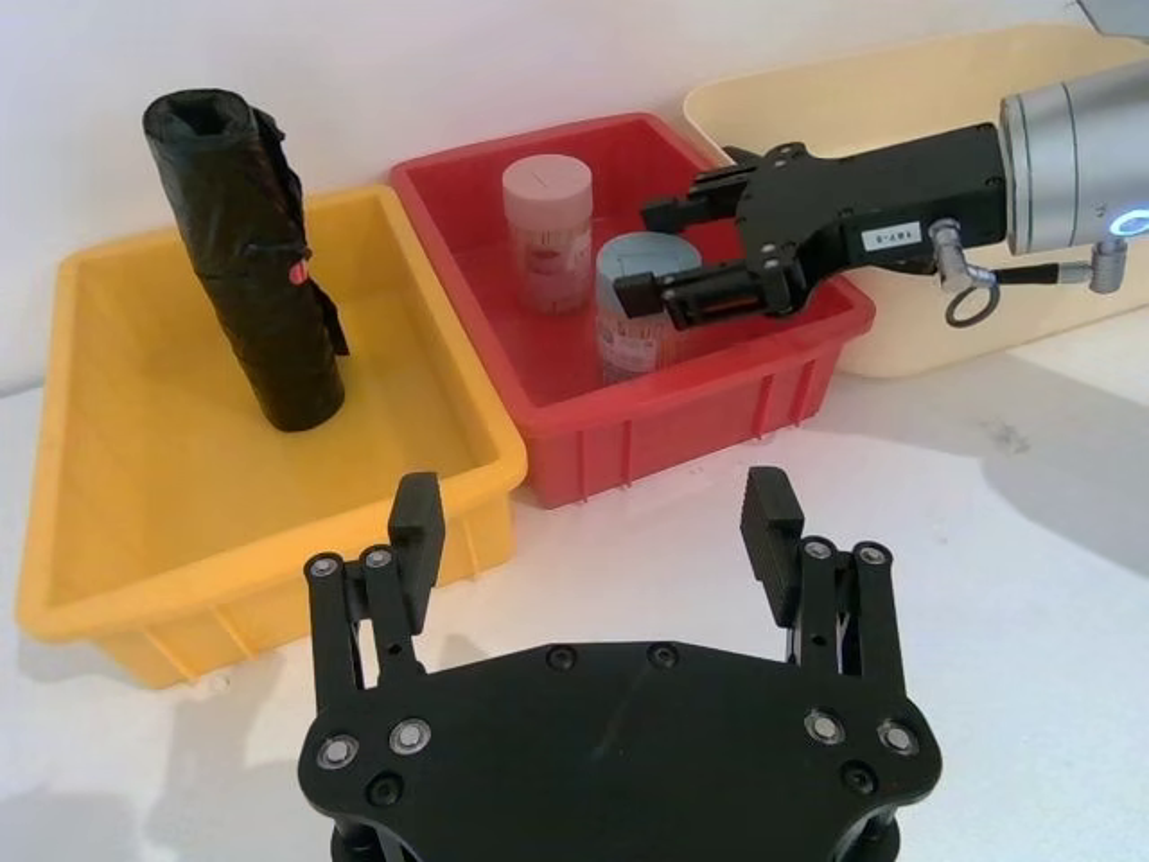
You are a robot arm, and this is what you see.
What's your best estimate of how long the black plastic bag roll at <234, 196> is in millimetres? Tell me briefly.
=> Roughly 167 millimetres.
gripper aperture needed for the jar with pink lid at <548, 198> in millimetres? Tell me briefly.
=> Around 44 millimetres across.
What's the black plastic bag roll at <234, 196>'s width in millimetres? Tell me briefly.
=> About 48 millimetres.
